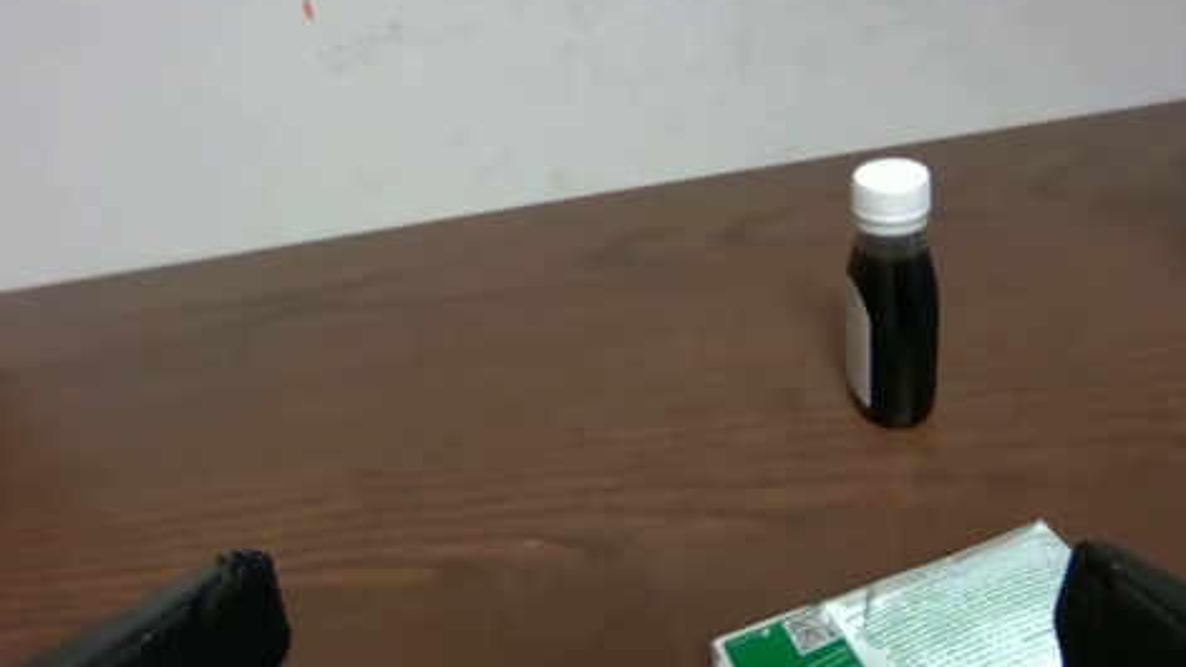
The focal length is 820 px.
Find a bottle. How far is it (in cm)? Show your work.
Pixel: (892, 308)
Endpoints: (849, 293), (935, 293)
Size in pixels = 935 - 849 = 86 px
Actual size ~ 3.4 cm
Depth = focal length * actual size / size in pixels = 820 * 3.4 / 86 = 32.4 cm
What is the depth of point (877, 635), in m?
0.240
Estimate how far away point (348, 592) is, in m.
0.327
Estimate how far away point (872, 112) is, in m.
0.595
